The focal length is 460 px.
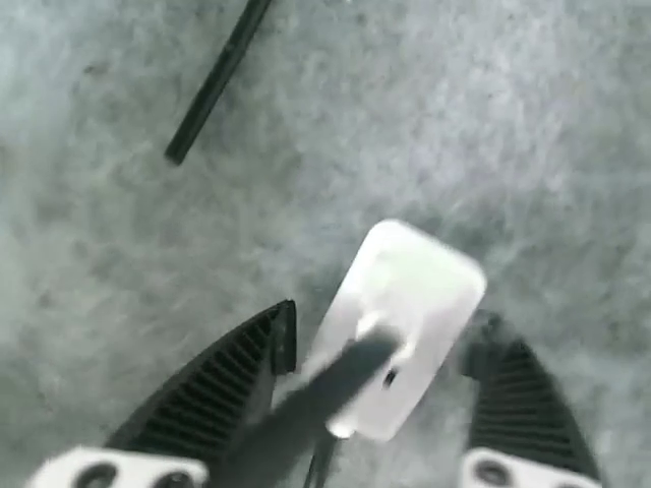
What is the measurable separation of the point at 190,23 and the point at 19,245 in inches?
3.43

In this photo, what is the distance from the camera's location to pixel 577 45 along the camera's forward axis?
0.12 metres

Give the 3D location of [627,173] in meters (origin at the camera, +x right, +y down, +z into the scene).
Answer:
(0.085, -0.018, 0.128)

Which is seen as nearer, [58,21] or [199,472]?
[199,472]

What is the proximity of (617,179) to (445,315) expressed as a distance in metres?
0.06

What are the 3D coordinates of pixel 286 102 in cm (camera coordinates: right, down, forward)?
(-1.0, -3.9, 13.3)

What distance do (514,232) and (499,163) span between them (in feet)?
0.07

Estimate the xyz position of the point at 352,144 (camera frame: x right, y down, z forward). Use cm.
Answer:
(0.9, -2.7, 13.4)

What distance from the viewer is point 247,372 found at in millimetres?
100

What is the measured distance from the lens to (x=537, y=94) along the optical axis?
12.7 cm

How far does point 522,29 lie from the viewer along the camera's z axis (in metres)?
0.12

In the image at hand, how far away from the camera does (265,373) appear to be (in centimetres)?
10.6

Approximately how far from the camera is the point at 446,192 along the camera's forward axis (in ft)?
0.44

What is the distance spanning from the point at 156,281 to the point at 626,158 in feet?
0.46

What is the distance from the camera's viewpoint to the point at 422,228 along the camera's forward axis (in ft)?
0.45

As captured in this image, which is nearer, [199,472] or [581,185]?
[199,472]

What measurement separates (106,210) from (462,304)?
0.11m

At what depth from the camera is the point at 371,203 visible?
13.6 cm

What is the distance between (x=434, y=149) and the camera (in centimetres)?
13.2

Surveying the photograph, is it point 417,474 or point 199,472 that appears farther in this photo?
point 417,474
